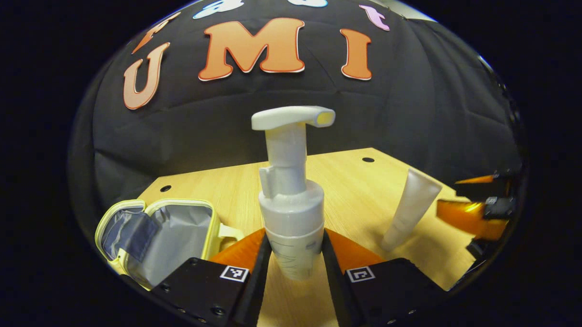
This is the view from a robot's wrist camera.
Q1. Find an upright pump bottle. Give the pixel, then the depth in centimetres. If it isn't there, say 'null'.
A1. column 291, row 207, 8.9cm

Q2. camera to pixel column 225, row 143 distance pls
Measure in centimetres. Reply in plain English.
A2. Estimated at 54.4cm.

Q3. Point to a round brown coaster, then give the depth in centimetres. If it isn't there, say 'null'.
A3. null

Q4. what is distance of pixel column 289, row 81 to the camera
Measure in centimetres. Reply in plain English.
A4. I'd estimate 48.3cm.

